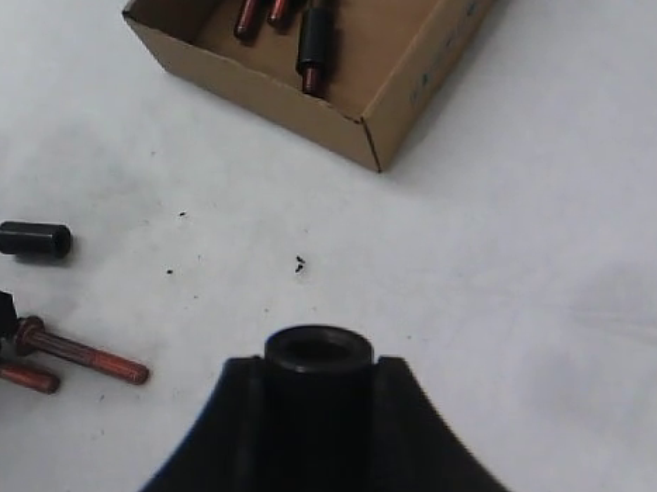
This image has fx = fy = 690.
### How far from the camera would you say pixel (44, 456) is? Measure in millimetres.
332 mm

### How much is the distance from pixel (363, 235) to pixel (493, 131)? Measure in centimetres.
8.3 cm

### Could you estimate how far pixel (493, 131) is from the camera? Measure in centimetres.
34.2 cm

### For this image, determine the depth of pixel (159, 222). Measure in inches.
14.2 in

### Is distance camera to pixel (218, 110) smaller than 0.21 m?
nope

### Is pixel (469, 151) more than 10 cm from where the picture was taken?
yep

